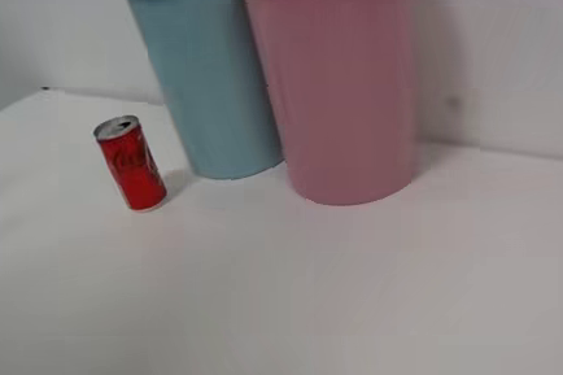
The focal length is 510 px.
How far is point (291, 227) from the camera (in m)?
0.54
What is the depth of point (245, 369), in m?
0.40
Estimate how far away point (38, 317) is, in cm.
49.8
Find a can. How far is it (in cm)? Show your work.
Position in the image: (131, 162)
Edges: (112, 118), (151, 209)
Apparent size = √((151 − 112)² + (209 − 118)²) = 99 px
Real size ≈ 11.3 cm
Depth = focal length × real size ÷ apparent size = 510 × 11.3 ÷ 99 = 58.2 cm
